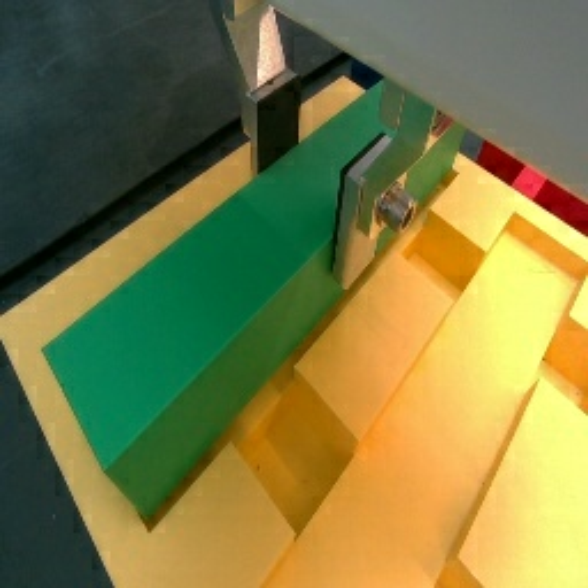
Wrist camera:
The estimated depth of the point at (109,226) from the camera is 25 cm.
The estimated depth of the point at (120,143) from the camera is 25 cm.
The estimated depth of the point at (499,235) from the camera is 19 cm.
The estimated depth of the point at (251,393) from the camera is 13 cm.
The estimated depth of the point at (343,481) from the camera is 13 cm.
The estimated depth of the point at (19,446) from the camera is 18 cm.
